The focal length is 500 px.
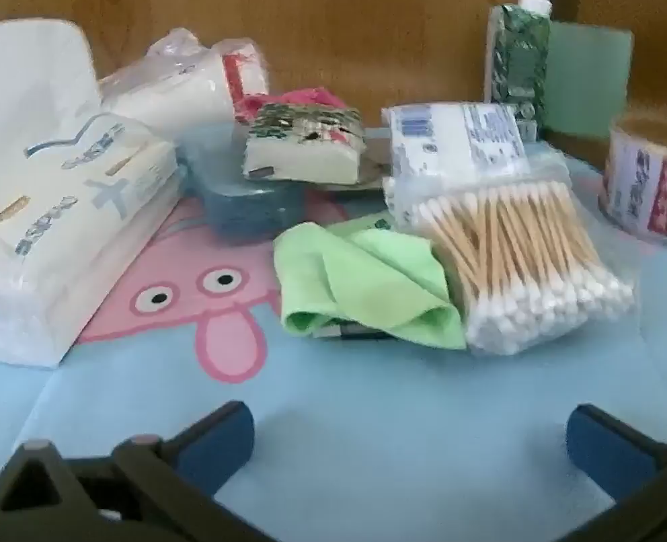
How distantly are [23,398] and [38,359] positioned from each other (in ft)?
0.054

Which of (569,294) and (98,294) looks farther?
(98,294)

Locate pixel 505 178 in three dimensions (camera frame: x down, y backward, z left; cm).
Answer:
(-4.1, -20.6, -7.4)

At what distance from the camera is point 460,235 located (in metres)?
0.165

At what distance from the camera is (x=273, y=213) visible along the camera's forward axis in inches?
8.71

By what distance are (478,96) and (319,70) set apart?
144 mm

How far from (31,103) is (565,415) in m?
0.257

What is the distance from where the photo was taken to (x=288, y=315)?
0.544ft

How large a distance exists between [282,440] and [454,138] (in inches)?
6.43

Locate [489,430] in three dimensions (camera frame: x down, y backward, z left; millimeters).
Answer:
(47, -135, -45)

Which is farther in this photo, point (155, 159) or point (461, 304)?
point (155, 159)

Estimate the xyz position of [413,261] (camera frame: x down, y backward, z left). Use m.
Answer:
(-0.003, -0.166, -0.027)

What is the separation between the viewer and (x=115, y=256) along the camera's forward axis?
20.8 cm

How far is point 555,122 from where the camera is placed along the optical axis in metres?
0.360

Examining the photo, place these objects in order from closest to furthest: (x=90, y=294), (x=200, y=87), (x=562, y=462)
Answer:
(x=562, y=462) < (x=90, y=294) < (x=200, y=87)

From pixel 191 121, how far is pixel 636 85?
0.387 meters

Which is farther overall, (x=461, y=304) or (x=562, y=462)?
(x=461, y=304)

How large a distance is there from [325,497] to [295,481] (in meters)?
0.010

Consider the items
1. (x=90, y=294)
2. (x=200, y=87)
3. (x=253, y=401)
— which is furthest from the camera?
(x=200, y=87)

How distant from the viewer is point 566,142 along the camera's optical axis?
0.351m

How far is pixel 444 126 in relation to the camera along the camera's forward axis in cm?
23.7

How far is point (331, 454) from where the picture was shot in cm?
13.4

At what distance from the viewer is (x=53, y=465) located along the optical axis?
3.06 inches
